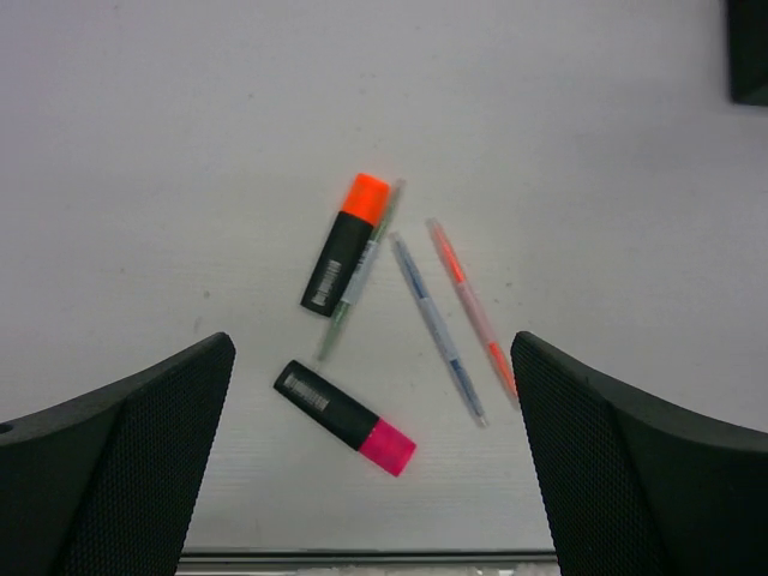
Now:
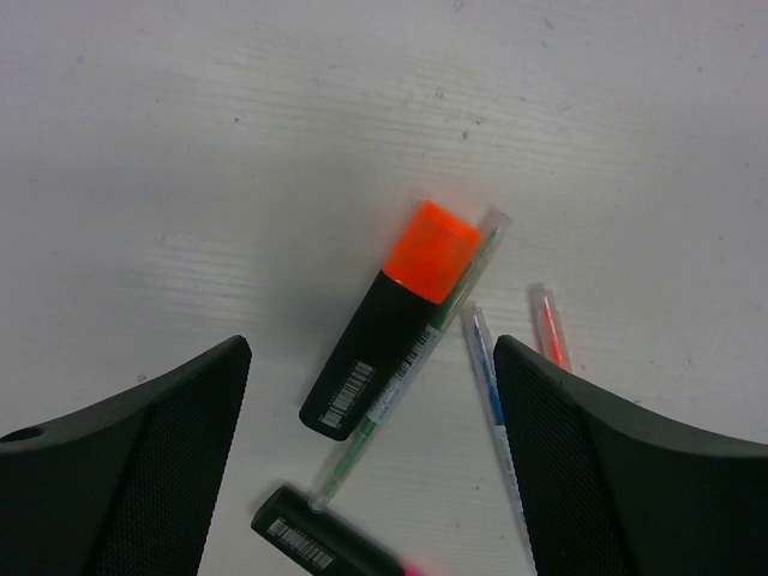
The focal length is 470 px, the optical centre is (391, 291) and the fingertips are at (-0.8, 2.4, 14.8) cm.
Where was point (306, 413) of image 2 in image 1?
[304, 300]
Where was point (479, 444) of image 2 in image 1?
[416, 321]
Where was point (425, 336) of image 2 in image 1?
[368, 246]
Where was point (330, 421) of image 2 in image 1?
[318, 301]
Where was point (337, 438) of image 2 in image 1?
[324, 314]
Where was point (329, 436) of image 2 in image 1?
[319, 312]
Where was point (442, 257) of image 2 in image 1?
[372, 200]
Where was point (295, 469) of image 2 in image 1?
[300, 348]
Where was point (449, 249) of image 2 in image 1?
[376, 195]
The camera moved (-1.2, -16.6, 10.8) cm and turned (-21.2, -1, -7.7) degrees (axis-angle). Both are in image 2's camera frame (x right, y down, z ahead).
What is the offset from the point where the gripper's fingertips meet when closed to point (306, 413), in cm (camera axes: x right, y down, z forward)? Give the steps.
In image 1: (304, 300)
Lens distortion: small
Without the rotation = (304, 300) rotated by (21.2, 1, 7.7) degrees = (319, 107)
Shift in y = 107 - 413 = -306 px
Pixels from centre = 107 - 291 = -184 px
Depth = (focal length * move down - pixels from centre * move ahead) / shift = (470 * (-16.6) - (-184) * 10.8) / (-306) = (-7802 - (-1987.2)) / (-306) = -5814.8 / (-306) = 19.0 cm
Right of the camera = (x - centre x) * depth / focal length = (306 - 391) * 19.0 / 470 = -3.4 cm
Down from the camera = (y - centre y) * depth / focal length = (413 - 291) * 19.0 / 470 = 4.9 cm
From the fingertips = (right, down, depth) - fingertips = (-3.4, 4.9, 19.0) - (-0.8, 2.4, 14.8) = (-2.6, 2.5, 4.2) cm
Would the fingertips close on that exact spot? no
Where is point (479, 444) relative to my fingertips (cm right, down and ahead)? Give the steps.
In image 1: (416, 321)
Lens distortion: small
Without the rotation = (416, 321) rotated by (21.2, 1, 7.7) degrees = (433, 147)
Shift in y = 147 - 444 = -297 px
Pixels from centre = 147 - 291 = -144 px
Depth = (focal length * move down - pixels from centre * move ahead) / shift = (470 * (-16.6) - (-144) * 10.8) / (-297) = (-7802 - (-1555.2)) / (-297) = -6246.8 / (-297) = 21.0 cm
Right of the camera = (x - centre x) * depth / focal length = (479 - 391) * 21.0 / 470 = 3.9 cm
Down from the camera = (y - centre y) * depth / focal length = (444 - 291) * 21.0 / 470 = 6.8 cm
From the fingertips = (right, down, depth) - fingertips = (3.9, 6.8, 21.0) - (-0.8, 2.4, 14.8) = (4.7, 4.4, 6.2) cm
Would the fingertips close on that exact spot? no
